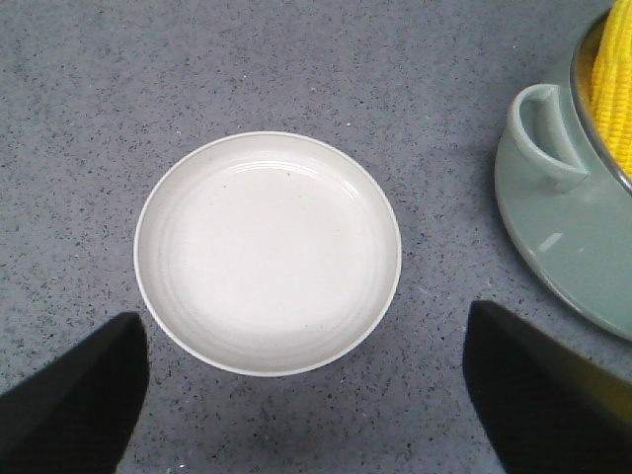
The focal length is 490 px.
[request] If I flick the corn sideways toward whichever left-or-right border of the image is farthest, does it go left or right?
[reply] left
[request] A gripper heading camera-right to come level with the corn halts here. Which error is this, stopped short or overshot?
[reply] stopped short
